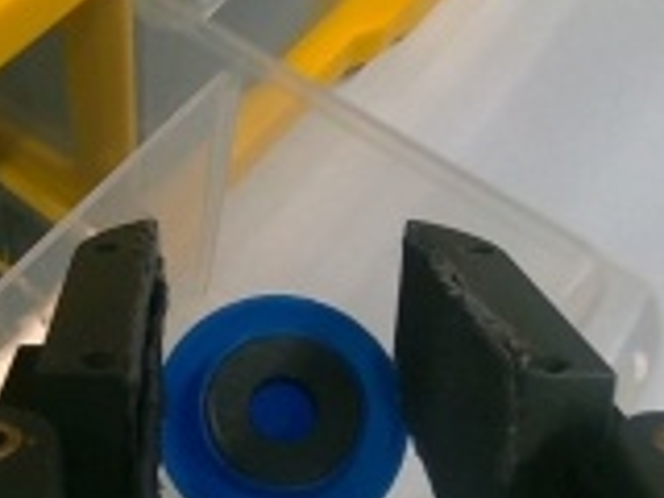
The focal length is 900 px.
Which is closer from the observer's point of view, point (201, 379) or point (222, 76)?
point (201, 379)

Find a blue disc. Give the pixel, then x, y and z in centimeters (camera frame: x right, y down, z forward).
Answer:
[280, 417], at (-0.5, 1.6, 8.8)

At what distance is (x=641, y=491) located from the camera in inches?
2.65

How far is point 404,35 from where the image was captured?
1.027 feet

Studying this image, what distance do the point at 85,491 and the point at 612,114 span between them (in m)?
0.270

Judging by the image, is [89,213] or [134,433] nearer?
[134,433]

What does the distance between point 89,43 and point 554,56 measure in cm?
19.5

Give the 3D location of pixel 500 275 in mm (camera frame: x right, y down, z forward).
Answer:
(16, 3, 92)

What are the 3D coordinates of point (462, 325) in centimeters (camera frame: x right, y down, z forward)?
(1.2, 0.7, 8.5)

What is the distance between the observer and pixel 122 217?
5.77 inches

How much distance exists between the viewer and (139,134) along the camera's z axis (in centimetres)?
19.4

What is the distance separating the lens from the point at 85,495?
73 millimetres

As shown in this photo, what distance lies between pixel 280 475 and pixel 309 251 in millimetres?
175

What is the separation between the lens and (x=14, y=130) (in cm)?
21.9

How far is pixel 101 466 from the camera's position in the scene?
7.3 cm

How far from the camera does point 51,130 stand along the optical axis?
0.211 meters

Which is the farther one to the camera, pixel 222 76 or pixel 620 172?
pixel 620 172
